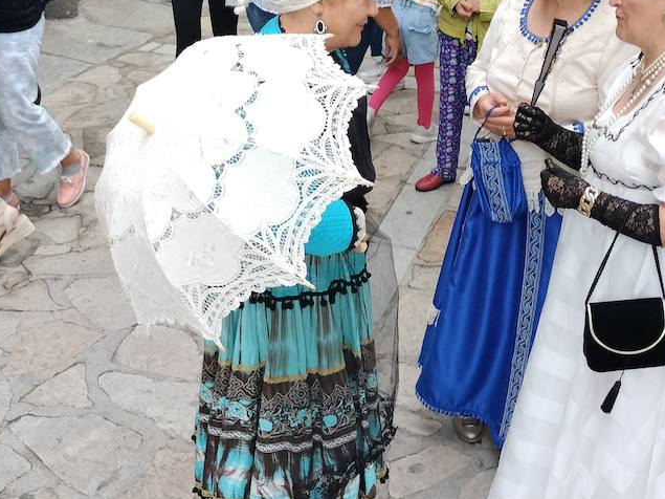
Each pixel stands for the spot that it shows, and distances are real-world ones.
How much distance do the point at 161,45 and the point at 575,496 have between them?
5459mm

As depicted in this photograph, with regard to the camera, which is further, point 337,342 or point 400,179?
point 400,179

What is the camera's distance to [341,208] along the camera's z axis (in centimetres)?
232

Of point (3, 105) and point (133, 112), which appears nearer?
point (133, 112)

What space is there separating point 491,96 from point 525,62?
18 centimetres

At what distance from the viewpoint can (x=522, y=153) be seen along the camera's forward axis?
3.14 meters

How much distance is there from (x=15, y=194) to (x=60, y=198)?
0.79 ft

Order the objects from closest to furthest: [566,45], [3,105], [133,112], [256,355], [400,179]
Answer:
[133,112] → [256,355] → [566,45] → [3,105] → [400,179]

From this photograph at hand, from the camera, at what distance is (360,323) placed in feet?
8.67

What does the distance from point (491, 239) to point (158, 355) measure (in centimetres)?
143

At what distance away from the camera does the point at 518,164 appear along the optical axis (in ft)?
10.4

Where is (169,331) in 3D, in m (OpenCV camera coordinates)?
(-0.63, 0.31, 4.24)

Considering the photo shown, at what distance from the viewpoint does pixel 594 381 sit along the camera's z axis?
281 cm

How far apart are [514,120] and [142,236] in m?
1.15

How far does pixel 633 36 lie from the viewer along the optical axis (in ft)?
8.31

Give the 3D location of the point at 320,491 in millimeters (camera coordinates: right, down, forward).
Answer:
(-26, 600, 2752)

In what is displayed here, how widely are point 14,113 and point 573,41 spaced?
2715 millimetres

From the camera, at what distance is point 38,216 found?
201 inches

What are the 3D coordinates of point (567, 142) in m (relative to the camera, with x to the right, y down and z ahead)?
(0.64, -0.29, 2.86)

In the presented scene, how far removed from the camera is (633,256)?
104 inches

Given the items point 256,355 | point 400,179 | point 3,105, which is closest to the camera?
point 256,355

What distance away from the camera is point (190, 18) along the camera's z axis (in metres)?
5.73

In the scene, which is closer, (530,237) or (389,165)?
(530,237)
